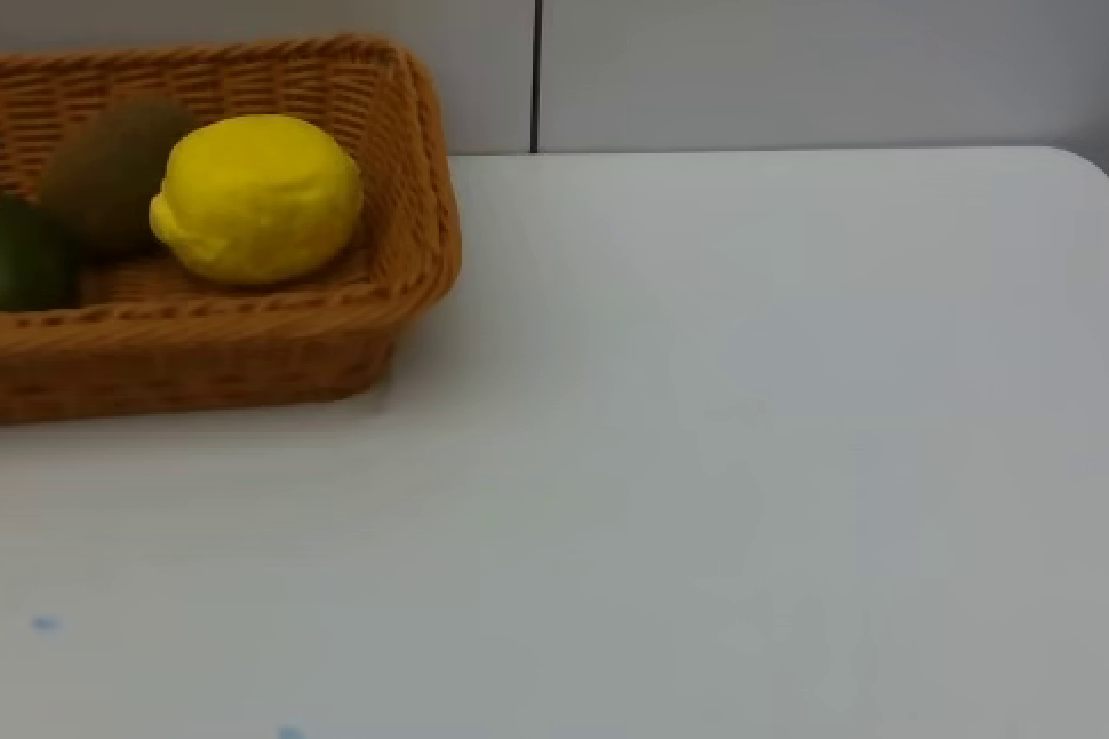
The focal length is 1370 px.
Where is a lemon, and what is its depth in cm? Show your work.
Location: (259, 202)
Edge pixels: (156, 199), (360, 199)
Span in the image = 360 - 156 = 204 px
Physical span ≈ 8.1 cm
Depth = focal length × physical span / span in the image = 1370 × 8.1 / 204 = 54.4 cm
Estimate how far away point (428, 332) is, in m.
0.58
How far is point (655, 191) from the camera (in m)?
0.66
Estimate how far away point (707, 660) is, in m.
0.47
